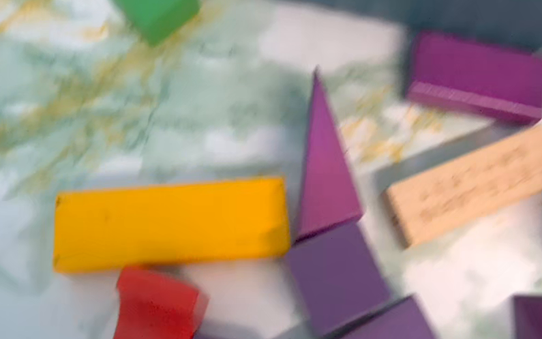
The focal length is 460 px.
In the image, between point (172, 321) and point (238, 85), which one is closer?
point (172, 321)

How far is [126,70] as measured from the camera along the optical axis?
21.5 cm

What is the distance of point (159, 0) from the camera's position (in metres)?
0.21

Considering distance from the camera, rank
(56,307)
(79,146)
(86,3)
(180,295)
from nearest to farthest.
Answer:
(180,295)
(56,307)
(79,146)
(86,3)

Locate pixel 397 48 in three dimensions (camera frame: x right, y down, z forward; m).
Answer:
(0.061, -0.054, 0.224)

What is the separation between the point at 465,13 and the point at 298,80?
0.07 m

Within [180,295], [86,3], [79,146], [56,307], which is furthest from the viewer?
[86,3]

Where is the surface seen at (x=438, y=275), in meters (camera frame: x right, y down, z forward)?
(0.071, 0.043, 0.190)

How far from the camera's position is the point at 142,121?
0.682ft

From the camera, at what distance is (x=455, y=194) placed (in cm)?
18.7

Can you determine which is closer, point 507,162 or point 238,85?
point 507,162

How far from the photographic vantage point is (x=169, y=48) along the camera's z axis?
0.22 m

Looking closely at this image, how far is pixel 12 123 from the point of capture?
20.6cm

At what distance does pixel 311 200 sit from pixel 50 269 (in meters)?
0.11

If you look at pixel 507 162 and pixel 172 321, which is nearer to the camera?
pixel 172 321

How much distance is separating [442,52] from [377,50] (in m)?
0.03

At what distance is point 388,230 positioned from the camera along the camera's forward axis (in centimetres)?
19.5

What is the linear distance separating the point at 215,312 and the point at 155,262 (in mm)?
31

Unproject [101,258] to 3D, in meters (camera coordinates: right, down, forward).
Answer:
(-0.064, 0.032, 0.174)

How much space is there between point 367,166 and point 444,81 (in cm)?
4.8

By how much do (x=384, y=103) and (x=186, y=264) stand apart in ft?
0.37

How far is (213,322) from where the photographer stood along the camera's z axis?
0.595ft

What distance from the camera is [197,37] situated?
0.727ft
